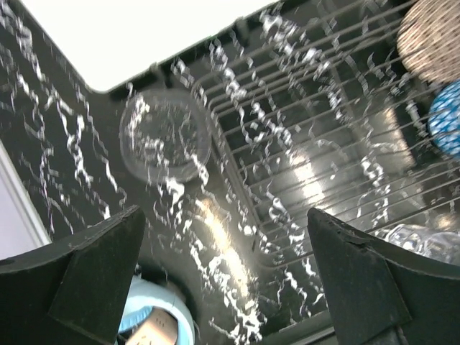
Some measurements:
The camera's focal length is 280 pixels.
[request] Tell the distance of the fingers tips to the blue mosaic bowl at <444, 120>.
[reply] 39.8 cm
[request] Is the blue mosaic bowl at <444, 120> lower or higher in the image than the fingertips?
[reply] higher
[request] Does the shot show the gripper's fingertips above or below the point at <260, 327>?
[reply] above
